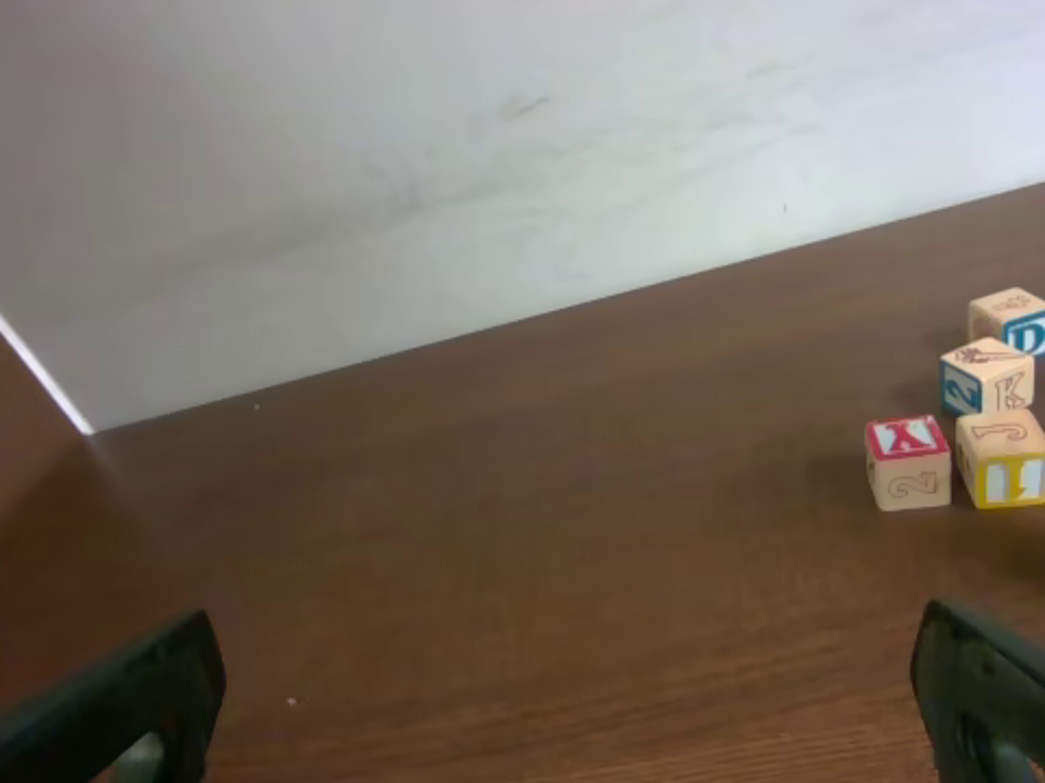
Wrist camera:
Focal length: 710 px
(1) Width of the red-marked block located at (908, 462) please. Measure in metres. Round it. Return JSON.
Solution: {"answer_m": 0.03}
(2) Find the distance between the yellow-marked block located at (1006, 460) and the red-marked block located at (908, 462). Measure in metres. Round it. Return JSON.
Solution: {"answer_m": 0.04}
